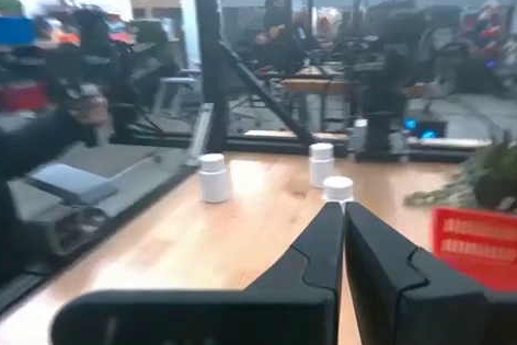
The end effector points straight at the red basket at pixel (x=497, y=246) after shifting 20.2 centimeters right and 16.7 centimeters down.
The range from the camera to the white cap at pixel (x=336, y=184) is 45.2 centimeters.
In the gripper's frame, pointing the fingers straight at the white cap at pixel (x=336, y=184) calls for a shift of 2.5 centimeters right and 12.3 centimeters down.
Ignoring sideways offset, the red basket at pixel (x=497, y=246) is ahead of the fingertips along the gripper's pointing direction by 24.6 centimeters.
